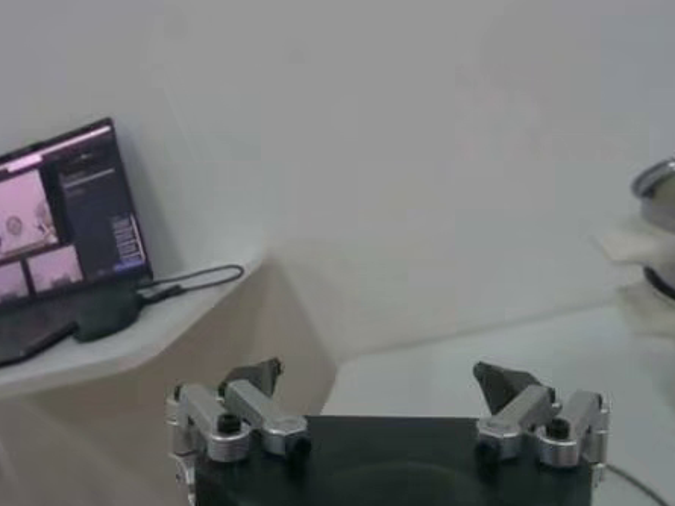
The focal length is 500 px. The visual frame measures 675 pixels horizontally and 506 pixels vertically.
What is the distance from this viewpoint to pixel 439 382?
639 millimetres

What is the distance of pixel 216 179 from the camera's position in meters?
0.767

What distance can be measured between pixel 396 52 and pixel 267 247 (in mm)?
341

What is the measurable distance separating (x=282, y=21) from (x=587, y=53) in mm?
406

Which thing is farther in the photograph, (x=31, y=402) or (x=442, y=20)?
(x=31, y=402)

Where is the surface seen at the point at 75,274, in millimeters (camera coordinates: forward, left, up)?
(799, 411, -34)

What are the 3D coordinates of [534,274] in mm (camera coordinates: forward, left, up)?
(700, -282, -31)

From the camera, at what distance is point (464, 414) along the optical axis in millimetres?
557

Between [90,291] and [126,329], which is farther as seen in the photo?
[90,291]

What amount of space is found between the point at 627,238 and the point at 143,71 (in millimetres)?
683

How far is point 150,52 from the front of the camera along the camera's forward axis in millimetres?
736

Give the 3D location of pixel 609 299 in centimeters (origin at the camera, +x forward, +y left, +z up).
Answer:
(68.6, -38.4, -6.5)

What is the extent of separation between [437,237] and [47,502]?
95.5cm

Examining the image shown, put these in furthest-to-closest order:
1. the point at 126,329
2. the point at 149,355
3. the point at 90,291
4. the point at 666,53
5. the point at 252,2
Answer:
the point at 90,291 > the point at 252,2 > the point at 666,53 > the point at 126,329 > the point at 149,355

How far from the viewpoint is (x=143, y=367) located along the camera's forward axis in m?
0.890

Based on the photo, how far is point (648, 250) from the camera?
1.142 ft

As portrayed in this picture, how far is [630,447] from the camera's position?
1.415 ft

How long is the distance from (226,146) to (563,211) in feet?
1.617

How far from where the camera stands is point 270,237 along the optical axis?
2.532 ft

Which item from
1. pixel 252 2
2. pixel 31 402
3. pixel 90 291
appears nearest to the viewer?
pixel 252 2

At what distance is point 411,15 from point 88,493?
104.5 centimetres

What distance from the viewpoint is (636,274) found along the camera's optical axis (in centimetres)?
66.9

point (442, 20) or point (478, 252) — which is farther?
point (478, 252)
